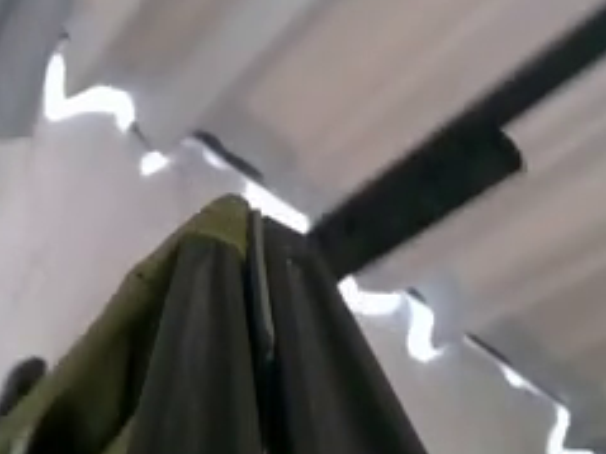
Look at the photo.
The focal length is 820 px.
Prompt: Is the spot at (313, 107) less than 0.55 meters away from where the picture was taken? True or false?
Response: false

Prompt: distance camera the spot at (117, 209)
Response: 1.24 meters

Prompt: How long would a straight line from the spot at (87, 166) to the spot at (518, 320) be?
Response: 0.80 meters

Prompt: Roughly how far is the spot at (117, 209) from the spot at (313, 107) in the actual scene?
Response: 0.34 meters

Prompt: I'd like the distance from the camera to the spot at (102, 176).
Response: 1.25 meters

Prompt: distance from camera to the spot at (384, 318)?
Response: 1.53 meters

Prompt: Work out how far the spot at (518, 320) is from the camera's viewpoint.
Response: 1.51 meters

